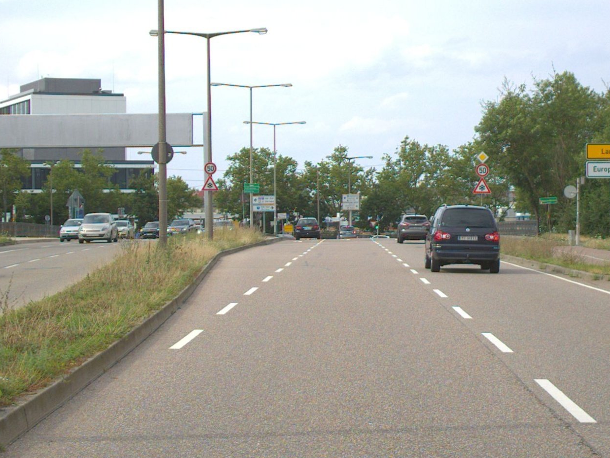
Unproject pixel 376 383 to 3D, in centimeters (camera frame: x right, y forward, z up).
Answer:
(62, 1455, -134)

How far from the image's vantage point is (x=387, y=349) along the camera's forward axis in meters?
18.1

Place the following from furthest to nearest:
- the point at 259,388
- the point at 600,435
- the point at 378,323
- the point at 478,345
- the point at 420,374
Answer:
the point at 378,323
the point at 478,345
the point at 420,374
the point at 259,388
the point at 600,435

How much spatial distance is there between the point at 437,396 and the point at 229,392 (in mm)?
1715

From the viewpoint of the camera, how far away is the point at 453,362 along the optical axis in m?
16.5

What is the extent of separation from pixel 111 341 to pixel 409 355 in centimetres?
340

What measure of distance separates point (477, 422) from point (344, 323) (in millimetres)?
10168

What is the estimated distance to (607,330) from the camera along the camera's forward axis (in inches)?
847

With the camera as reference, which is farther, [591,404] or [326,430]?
[591,404]

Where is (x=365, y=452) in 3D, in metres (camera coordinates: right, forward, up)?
(0.38, 10.39, -1.39)

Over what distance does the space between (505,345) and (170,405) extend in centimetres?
668

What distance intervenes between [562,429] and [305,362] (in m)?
5.14

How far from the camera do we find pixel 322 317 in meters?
23.1

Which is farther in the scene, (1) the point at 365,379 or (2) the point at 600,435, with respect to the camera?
(1) the point at 365,379

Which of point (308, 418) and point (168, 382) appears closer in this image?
point (308, 418)

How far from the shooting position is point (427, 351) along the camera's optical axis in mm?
17842

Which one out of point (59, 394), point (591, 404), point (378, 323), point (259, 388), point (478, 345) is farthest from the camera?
point (378, 323)

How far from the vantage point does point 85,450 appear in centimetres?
1042

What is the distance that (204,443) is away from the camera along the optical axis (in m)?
10.8

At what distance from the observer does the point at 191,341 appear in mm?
18920

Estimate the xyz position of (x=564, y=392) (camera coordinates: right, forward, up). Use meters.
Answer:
(2.16, 13.85, -1.35)

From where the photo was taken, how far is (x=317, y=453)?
1032cm

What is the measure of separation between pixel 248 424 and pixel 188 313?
11850 mm
